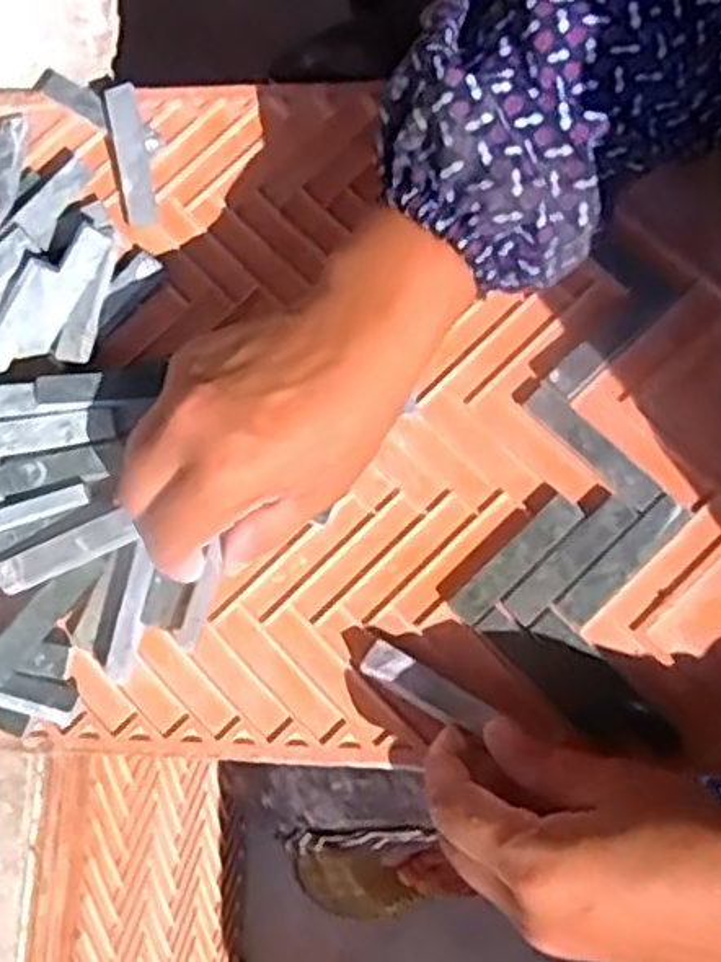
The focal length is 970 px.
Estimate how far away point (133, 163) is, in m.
0.430
